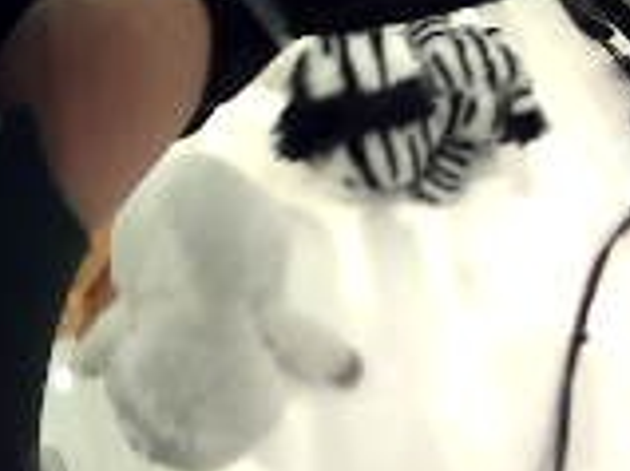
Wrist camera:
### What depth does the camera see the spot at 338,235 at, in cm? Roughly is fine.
The spot at 338,235 sits about 20 cm away.

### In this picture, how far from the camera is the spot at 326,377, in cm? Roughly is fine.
16 cm or so.

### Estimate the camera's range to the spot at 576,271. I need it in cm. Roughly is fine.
I'd say 18 cm.

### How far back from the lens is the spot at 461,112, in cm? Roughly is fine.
16 cm, roughly.

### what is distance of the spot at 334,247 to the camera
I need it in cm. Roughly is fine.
Estimated at 19 cm.

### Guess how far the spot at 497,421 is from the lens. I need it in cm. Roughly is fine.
Close to 15 cm.

